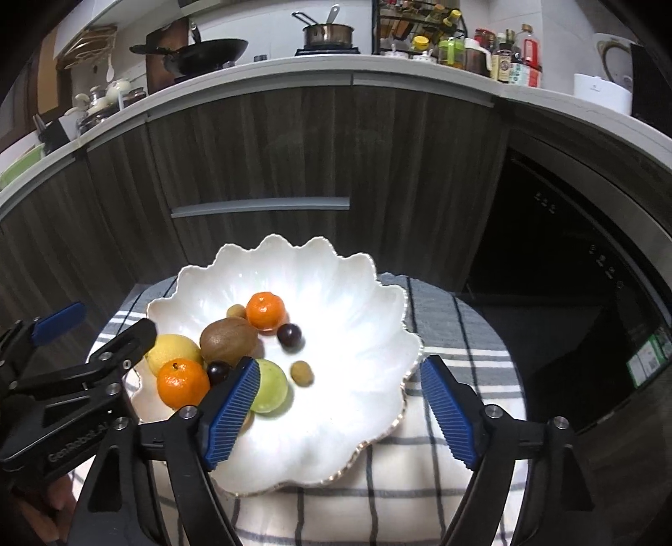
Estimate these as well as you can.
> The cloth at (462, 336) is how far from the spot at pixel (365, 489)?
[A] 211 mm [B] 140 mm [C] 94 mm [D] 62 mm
[A]
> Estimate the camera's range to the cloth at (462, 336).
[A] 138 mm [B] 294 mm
[B]
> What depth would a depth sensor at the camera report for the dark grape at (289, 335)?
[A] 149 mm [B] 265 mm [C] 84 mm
[B]
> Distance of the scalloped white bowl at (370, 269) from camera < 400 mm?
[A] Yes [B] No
[A]
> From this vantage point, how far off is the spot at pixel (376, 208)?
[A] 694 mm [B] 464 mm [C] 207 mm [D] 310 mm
[A]
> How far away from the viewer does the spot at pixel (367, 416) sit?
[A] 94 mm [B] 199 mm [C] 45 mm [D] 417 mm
[B]
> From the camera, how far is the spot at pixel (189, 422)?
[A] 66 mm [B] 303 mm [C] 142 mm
[A]
